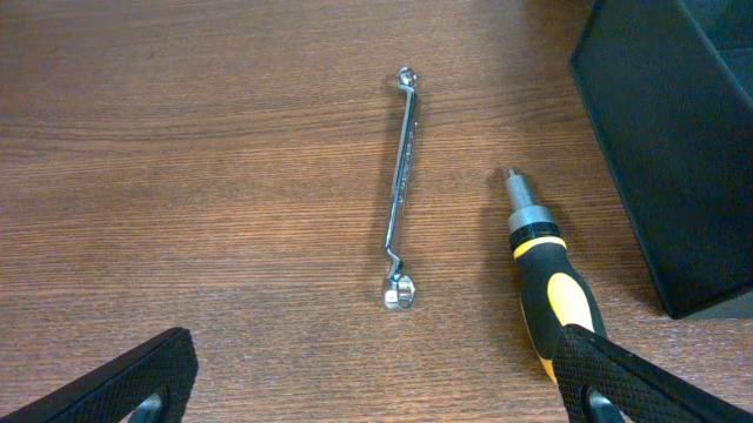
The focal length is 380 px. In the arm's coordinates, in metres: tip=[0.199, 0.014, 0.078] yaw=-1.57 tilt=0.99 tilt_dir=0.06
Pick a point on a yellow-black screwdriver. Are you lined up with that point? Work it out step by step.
Yellow-black screwdriver: at (553, 299)
Spot straight below the gripper: (392, 387)
Offset right in the image ≈ 0.070 m
Offset up in the image ≈ 0.031 m
Image right, in the arm's axes = (cos(yaw), sin(yaw)) = (cos(-1.57), sin(-1.57)) = (0.001, -1.000)
Image up, in the arm's axes = (-sin(yaw), cos(yaw)) = (1.000, 0.001)
Move = offset right × image right + offset up × image up = 0.070 × (0.001, -1.000) + 0.031 × (1.000, 0.001) = (0.031, -0.070) m
Target = tip + move = (0.199, 0.014) + (0.031, -0.070) = (0.230, -0.056) m
Distance to move = √(0.031² + (-0.070)²) = 0.077 m
Lined up (within 0.02 m)? 0.077 ≥ 0.02, so no
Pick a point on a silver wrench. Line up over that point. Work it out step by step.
Silver wrench: at (402, 189)
Spot straight below the gripper: (392, 387)
Offset right in the image ≈ 0.008 m
Offset up in the image ≈ 0.107 m
Image right, in the arm's axes = (cos(yaw), sin(yaw)) = (cos(-1.57), sin(-1.57)) = (0.001, -1.000)
Image up, in the arm's axes = (-sin(yaw), cos(yaw)) = (1.000, 0.001)
Move = offset right × image right + offset up × image up = 0.008 × (0.001, -1.000) + 0.107 × (1.000, 0.001) = (0.107, -0.008) m
Target = tip + move = (0.199, 0.014) + (0.107, -0.008) = (0.306, 0.006) m
Distance to move = √(0.107² + (-0.008)²) = 0.107 m
Lined up to begin with (within 0.02 m)? 0.107 ≥ 0.02, so no
